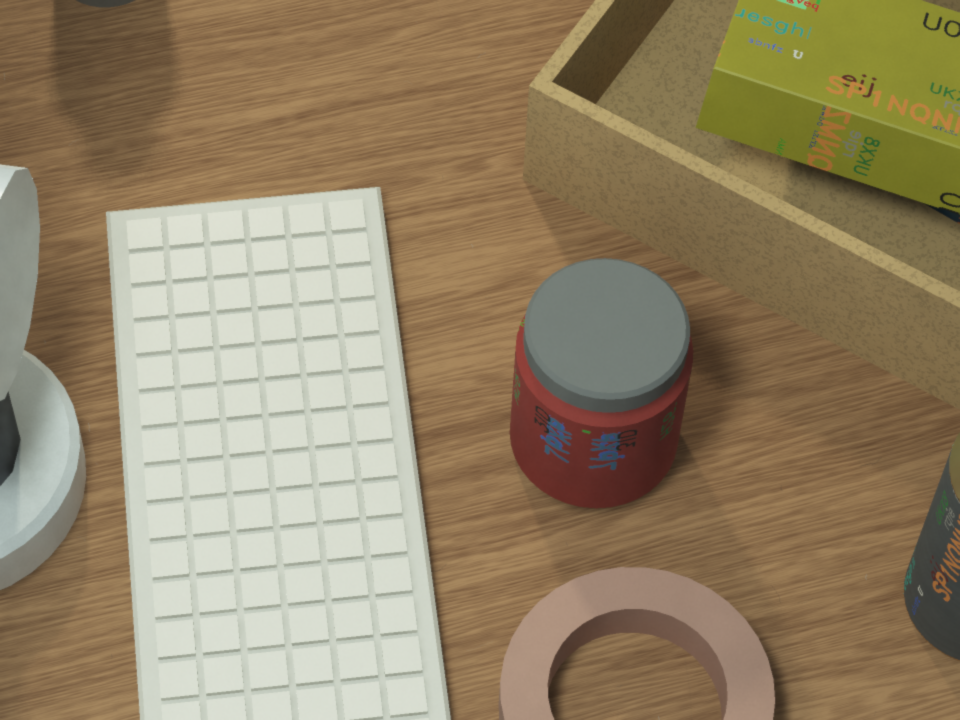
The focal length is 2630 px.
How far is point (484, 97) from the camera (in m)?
1.295
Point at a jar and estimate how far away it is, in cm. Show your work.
Location: (600, 383)
Endpoints: (513, 376), (687, 389)
Apparent size = √((687 - 513)² + (389 - 376)²) = 174 px
Physical size ≈ 7.4 cm
Depth = focal length · physical size / apparent size = 2630 · 7.4 / 174 = 111.9 cm
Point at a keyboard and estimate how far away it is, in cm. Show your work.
Location: (271, 464)
Endpoints: (124, 479), (415, 453)
Apparent size = √((415 - 124)² + (479 - 453)²) = 292 px
Physical size ≈ 12.9 cm
Depth = focal length · physical size / apparent size = 2630 · 12.9 / 292 = 116.2 cm
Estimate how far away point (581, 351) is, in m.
1.105
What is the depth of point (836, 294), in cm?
119.5
